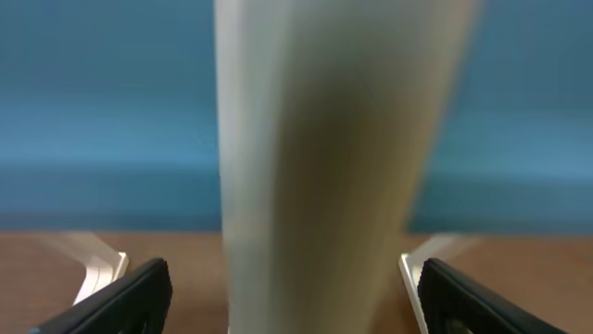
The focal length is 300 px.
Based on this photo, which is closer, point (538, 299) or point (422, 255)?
point (422, 255)

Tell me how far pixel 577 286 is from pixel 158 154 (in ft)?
1.378

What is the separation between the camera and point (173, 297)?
0.270 m

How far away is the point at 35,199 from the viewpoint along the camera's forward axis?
0.069 m

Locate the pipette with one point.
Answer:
(325, 139)

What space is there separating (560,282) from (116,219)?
16.13 inches

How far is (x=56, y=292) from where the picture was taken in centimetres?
26.3

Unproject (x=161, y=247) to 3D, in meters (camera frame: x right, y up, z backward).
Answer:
(-0.134, -0.079, -0.304)

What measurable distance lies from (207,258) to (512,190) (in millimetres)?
277

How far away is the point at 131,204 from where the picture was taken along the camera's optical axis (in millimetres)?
71

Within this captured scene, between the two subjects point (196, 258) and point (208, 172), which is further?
point (196, 258)

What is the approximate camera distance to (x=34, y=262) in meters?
0.281

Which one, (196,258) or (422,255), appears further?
(196,258)

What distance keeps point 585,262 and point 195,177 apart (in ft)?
1.454

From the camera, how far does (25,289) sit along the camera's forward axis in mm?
263

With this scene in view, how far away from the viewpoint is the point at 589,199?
7.7 cm

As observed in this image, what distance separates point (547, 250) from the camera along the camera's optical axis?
1.112 ft

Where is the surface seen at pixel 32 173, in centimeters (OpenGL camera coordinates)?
(-5.8, -0.1, -6.6)
